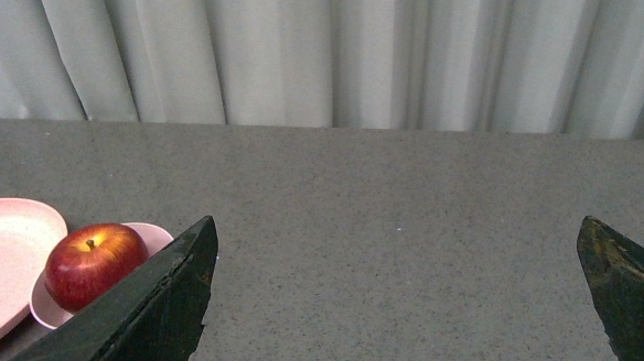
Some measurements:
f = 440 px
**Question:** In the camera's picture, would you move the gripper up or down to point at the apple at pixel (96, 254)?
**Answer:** down

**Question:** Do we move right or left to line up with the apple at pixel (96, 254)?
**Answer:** left

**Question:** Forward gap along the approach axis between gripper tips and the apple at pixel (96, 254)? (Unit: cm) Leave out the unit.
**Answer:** 18.4

